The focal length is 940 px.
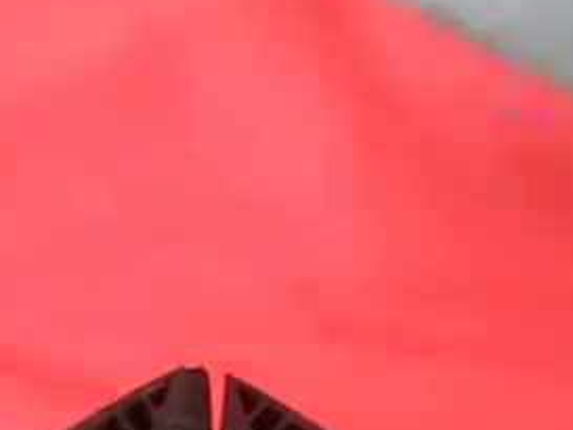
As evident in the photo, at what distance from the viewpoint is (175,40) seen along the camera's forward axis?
0.19m

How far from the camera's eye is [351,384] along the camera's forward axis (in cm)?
21.4

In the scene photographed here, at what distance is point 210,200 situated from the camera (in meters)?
0.20

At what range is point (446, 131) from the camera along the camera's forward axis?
0.20 m

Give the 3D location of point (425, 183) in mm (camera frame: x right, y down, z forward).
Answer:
(29, -7, 202)

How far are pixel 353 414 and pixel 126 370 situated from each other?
0.174 feet

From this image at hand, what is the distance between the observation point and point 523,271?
8.26 inches

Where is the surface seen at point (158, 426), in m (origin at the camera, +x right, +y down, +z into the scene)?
(-0.016, 0.027, 0.118)

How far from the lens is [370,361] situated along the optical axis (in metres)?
0.21

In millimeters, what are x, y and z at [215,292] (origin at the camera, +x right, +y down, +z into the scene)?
(-16, 17, 205)

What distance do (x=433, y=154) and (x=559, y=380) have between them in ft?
0.20

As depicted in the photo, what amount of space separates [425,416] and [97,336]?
0.08 meters

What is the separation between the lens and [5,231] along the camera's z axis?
198mm

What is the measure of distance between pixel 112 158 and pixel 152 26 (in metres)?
0.03

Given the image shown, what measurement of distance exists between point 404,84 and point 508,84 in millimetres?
22

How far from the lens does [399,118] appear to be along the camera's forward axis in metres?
0.20

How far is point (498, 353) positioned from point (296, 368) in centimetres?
4.6

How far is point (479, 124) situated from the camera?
0.20m
